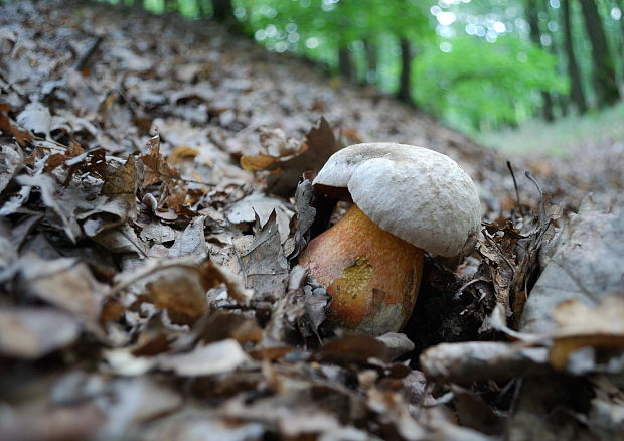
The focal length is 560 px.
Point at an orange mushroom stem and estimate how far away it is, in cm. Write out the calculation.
Position in the image: (365, 274)
Endpoints: (331, 228), (404, 324)
Span in pixels = √((404 - 331)² + (324 - 228)²) = 121 px
Physical span ≈ 7.2 cm
Depth = focal length × physical span / span in pixels = 560 × 7.2 / 121 = 33.3 cm
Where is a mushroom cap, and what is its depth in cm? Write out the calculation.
Position in the image: (408, 194)
Endpoints: (329, 158), (478, 227)
Span in pixels = √((478 - 329)² + (227 - 158)²) = 164 px
Physical span ≈ 8.8 cm
Depth = focal length × physical span / span in pixels = 560 × 8.8 / 164 = 30.0 cm
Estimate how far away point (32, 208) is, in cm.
28.6
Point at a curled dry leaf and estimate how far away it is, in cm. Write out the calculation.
Position in the image: (482, 360)
Endpoints: (421, 362), (547, 359)
Span in pixels = √((547 - 421)² + (362 - 359)²) = 126 px
Physical span ≈ 5.6 cm
Depth = focal length × physical span / span in pixels = 560 × 5.6 / 126 = 24.9 cm
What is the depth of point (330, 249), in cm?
34.1
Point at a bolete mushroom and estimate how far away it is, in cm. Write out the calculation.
Position in the image: (387, 230)
Endpoints: (339, 324), (430, 151)
Span in pixels = √((430 - 339)² + (324 - 151)²) = 195 px
Physical span ≈ 11.2 cm
Depth = focal length × physical span / span in pixels = 560 × 11.2 / 195 = 32.2 cm
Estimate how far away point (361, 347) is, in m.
0.264
